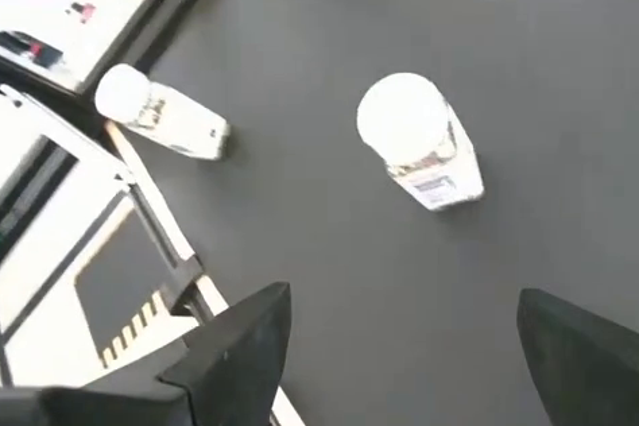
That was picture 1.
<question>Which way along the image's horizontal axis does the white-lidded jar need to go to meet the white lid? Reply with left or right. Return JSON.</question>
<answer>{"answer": "right"}</answer>
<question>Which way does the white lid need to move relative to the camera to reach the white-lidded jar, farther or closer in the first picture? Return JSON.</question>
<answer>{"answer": "farther"}</answer>
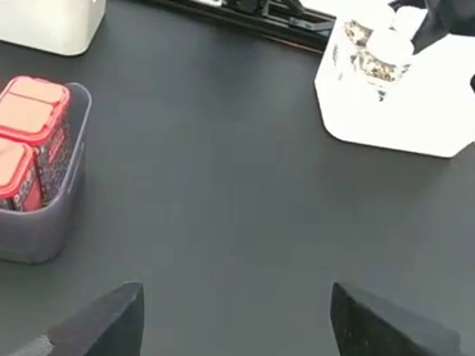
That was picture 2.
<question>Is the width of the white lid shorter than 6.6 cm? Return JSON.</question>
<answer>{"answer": true}</answer>
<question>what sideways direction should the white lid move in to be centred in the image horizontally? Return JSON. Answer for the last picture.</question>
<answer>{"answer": "left"}</answer>
